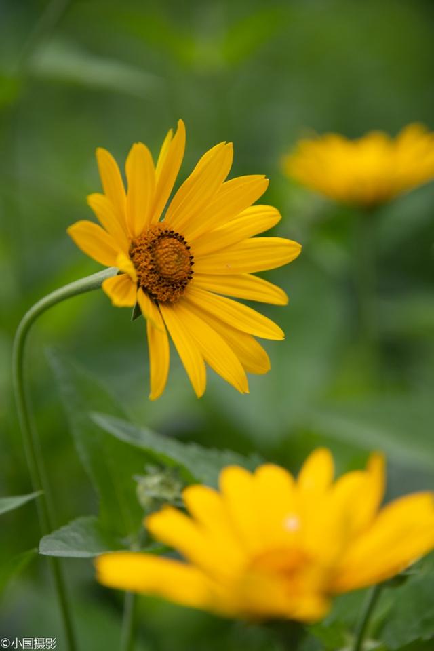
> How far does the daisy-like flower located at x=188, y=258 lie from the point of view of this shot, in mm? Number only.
323
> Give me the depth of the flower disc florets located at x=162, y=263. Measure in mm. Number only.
312
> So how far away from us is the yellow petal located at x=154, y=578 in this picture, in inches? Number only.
9
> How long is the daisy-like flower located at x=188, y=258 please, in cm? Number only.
7
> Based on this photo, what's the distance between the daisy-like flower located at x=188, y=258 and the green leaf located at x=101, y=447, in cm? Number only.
6
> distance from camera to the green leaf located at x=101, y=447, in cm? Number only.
34
